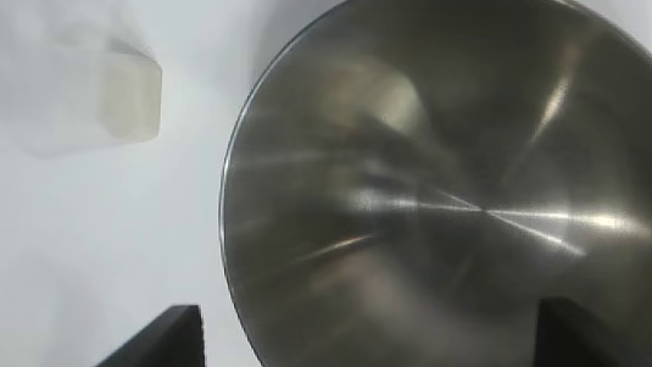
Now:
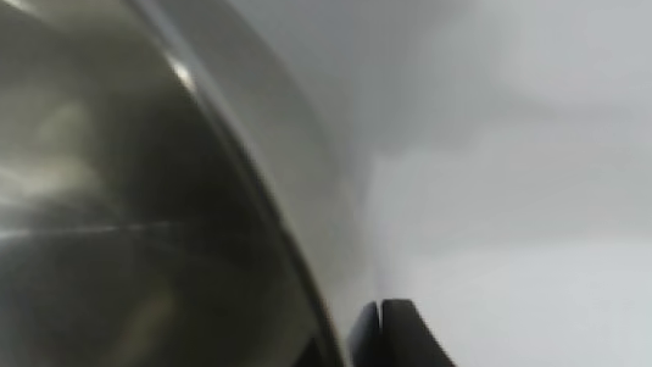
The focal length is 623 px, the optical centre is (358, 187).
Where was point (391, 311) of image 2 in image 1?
on the gripper
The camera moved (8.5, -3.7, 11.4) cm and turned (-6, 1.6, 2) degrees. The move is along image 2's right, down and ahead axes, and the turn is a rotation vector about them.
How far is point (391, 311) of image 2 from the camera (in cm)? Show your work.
Same point in image 1: it moves with the camera, so can't triangulate
Estimated depth ~ 11.1 cm
